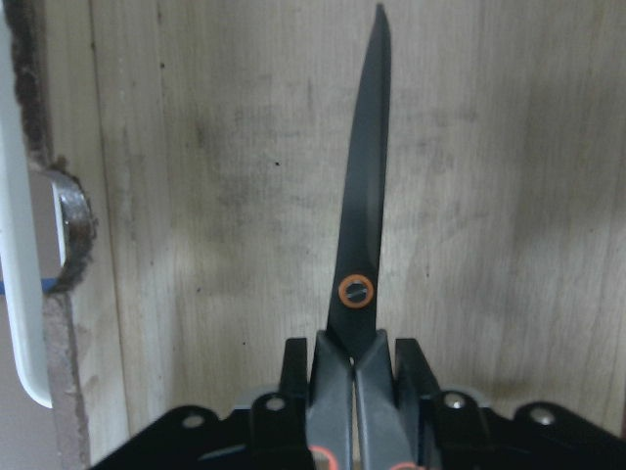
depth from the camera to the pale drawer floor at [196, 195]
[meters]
Its depth is about 0.205m.

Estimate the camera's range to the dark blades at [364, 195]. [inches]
About 5.3in.

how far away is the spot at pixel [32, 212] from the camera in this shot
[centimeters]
I'd say 19.0cm.

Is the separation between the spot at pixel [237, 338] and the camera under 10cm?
No

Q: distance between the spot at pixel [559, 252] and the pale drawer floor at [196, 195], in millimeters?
Best guess: 166mm.

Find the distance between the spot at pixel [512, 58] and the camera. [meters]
Around 0.188m.

